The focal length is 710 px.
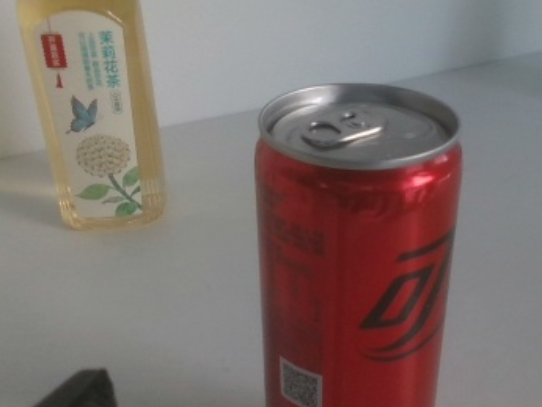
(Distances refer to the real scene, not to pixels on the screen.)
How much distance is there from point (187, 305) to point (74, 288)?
62mm

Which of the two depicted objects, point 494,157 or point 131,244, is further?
point 494,157

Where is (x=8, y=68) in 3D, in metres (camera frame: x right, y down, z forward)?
(-0.175, -0.090, 0.495)

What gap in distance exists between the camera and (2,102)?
1.652 ft

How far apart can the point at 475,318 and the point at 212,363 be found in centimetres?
12.8

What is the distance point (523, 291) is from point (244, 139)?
0.829ft

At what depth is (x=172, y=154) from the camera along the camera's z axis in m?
0.52

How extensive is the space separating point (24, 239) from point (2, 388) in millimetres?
127

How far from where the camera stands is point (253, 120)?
0.57 metres

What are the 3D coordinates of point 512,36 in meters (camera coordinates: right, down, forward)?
(0.234, -0.162, 0.685)

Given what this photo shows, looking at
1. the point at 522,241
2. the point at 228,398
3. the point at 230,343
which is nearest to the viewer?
the point at 228,398

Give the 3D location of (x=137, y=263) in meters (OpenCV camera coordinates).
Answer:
(-0.073, 0.033, 0.394)

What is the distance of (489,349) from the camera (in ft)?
1.04

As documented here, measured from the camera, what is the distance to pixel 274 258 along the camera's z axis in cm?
18.7

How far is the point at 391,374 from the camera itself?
195 mm

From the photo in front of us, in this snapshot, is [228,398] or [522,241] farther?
[522,241]

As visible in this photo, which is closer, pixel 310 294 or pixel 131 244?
pixel 310 294

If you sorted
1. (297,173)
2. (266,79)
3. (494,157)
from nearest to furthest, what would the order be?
(297,173) → (494,157) → (266,79)

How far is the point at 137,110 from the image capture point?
39.6 cm

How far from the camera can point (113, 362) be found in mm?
323

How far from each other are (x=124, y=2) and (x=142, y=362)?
182mm

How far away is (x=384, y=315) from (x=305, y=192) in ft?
0.13

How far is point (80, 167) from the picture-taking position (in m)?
0.40
